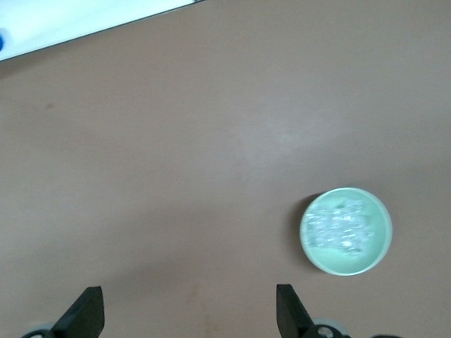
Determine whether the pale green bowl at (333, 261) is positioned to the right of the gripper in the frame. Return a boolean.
True
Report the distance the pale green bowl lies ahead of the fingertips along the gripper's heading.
Around 0.291 metres
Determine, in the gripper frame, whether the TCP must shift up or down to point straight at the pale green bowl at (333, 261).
Down
